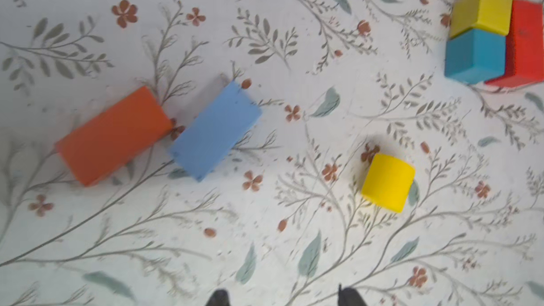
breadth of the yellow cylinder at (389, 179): 1.2 inches
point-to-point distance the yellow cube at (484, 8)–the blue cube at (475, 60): 1.6 inches
